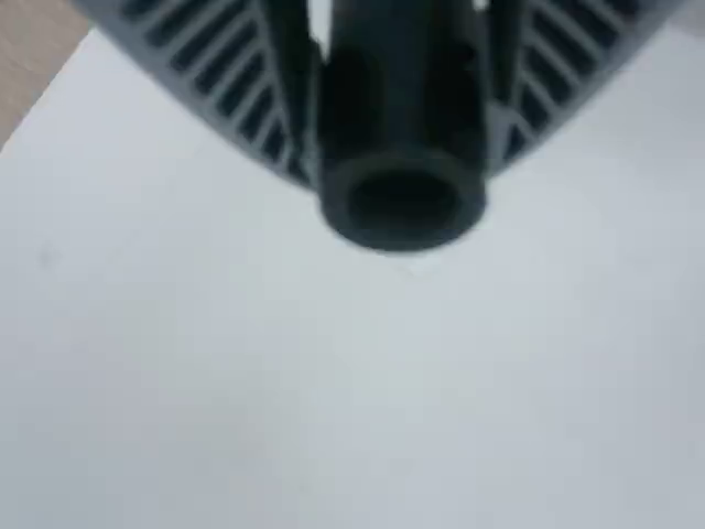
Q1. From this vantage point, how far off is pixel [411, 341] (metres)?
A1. 0.243

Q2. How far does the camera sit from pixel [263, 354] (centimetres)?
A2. 23.5

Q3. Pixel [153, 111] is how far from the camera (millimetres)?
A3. 211

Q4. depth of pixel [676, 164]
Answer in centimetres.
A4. 24.3

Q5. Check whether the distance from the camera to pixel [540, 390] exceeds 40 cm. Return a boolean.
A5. false

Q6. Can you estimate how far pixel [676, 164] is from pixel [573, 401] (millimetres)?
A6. 129

